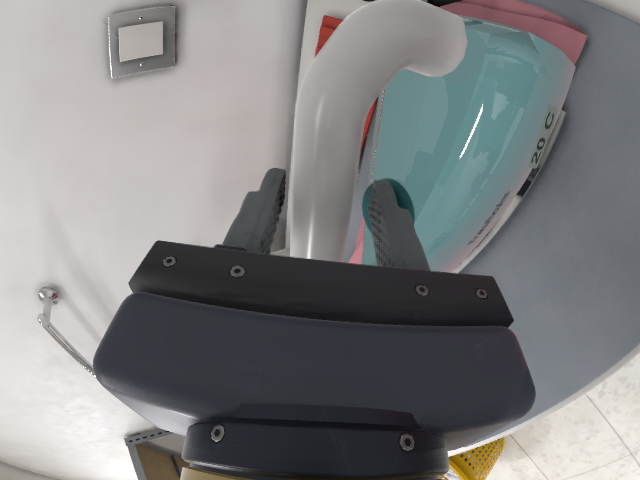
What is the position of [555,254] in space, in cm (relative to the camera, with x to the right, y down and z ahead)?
(16.0, 1.0, 14.4)

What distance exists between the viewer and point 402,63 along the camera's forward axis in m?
0.091

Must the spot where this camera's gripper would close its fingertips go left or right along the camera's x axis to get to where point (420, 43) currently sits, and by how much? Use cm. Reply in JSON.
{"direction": "right", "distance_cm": 3.4}

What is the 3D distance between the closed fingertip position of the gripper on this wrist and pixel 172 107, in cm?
29.9

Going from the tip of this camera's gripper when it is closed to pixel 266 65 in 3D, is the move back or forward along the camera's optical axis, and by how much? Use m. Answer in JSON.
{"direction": "forward", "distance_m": 0.188}

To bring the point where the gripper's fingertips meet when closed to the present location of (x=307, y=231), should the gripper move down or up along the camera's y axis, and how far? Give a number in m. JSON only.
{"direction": "down", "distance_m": 0.026}

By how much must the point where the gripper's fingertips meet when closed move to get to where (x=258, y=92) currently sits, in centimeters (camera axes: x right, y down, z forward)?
(-9.6, -18.9, 21.0)

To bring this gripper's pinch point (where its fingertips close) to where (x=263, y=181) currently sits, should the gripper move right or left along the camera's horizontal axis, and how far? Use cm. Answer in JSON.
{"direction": "left", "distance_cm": 3.4}

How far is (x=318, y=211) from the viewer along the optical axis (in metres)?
0.122

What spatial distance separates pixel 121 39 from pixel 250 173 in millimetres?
297

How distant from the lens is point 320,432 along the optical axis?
3.6 cm

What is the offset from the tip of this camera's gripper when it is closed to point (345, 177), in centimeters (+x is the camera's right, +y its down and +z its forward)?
(0.6, 0.4, -4.7)

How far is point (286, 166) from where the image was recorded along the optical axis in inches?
19.12

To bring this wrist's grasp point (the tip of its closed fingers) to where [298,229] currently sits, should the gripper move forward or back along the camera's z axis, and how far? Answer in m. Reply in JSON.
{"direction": "back", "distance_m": 0.026}

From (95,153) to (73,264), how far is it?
0.680 feet

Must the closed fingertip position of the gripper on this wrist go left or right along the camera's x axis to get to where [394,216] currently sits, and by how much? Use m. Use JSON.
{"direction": "right", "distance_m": 0.029}

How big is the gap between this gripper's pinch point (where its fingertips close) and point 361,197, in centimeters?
16.4

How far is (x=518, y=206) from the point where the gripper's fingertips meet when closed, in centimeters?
13.5

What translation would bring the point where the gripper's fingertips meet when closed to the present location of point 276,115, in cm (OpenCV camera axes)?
(-7.4, -16.7, 25.1)

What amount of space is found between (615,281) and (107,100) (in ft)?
1.725
